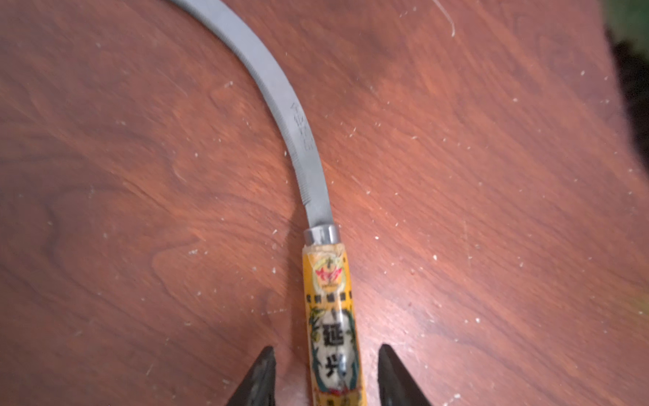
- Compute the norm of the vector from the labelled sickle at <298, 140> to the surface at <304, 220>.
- Approx. 1.5 inches
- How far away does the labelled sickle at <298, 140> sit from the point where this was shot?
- Approx. 4.9 inches
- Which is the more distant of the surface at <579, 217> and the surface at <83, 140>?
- The surface at <579, 217>
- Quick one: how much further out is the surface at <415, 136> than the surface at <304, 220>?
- Approx. 0.9 inches
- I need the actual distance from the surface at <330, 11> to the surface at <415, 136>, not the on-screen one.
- Approx. 3.4 inches
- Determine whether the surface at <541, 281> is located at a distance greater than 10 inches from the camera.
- No
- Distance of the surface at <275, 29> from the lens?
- Approx. 5.6 inches
